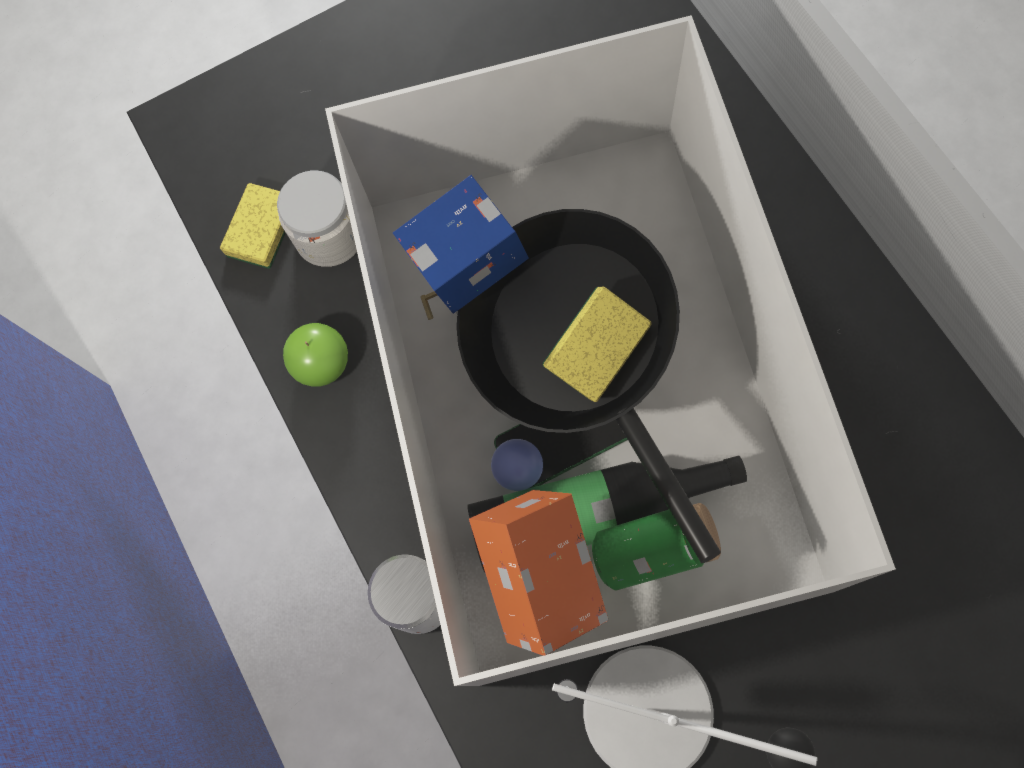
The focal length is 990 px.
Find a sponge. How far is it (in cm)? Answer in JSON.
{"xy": [255, 228], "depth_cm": 122.1}
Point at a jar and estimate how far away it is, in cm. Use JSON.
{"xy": [317, 218], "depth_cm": 114.3}
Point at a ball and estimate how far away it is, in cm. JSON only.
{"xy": [791, 743], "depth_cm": 81.7}
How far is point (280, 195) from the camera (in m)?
1.155
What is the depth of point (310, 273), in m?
1.227
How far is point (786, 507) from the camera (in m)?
1.103
